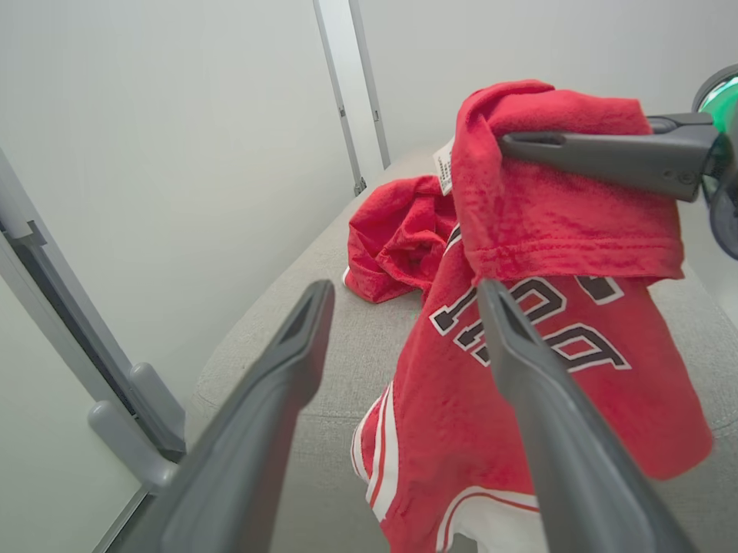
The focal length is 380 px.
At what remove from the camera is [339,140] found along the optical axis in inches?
54.69

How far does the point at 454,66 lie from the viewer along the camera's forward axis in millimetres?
1122

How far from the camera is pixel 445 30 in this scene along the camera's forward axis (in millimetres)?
1074

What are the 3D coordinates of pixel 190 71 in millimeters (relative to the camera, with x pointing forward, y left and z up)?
(764, 352, 408)

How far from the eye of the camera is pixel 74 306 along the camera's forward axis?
569 mm

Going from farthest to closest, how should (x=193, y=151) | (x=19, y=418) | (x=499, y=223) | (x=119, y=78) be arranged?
1. (x=193, y=151)
2. (x=119, y=78)
3. (x=19, y=418)
4. (x=499, y=223)

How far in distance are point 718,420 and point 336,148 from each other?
1318mm

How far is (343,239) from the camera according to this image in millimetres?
589

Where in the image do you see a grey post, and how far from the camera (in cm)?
(118,422), 61.1 cm

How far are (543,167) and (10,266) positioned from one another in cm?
62.3

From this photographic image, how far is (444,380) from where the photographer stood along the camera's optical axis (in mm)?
178

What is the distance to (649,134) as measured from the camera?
132 mm

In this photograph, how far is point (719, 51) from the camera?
35.19 inches

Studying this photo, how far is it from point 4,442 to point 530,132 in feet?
2.156

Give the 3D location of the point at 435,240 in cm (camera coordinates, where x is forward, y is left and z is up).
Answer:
(34.9, -6.3, 3.5)

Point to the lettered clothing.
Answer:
[477, 410]

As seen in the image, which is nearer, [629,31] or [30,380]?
[30,380]

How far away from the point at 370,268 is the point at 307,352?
0.309m

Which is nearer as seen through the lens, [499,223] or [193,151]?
[499,223]
